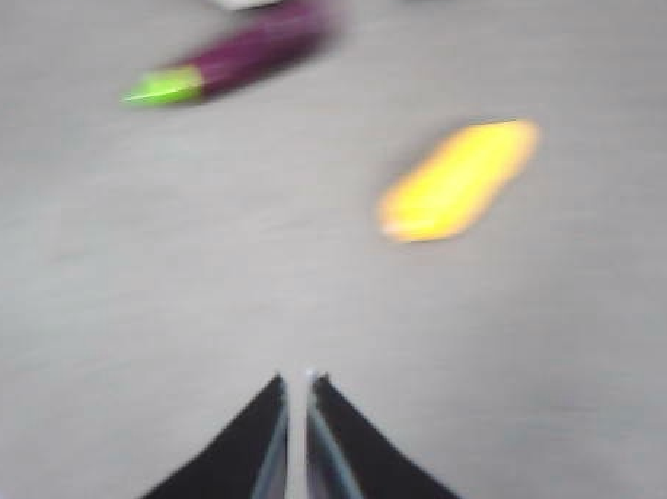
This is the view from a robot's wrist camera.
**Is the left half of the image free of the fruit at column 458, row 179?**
Yes.

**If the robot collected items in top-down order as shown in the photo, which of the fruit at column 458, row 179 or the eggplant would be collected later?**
The fruit.

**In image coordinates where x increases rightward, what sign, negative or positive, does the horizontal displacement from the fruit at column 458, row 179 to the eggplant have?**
Negative.

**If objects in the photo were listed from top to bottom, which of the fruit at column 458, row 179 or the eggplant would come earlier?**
The eggplant.

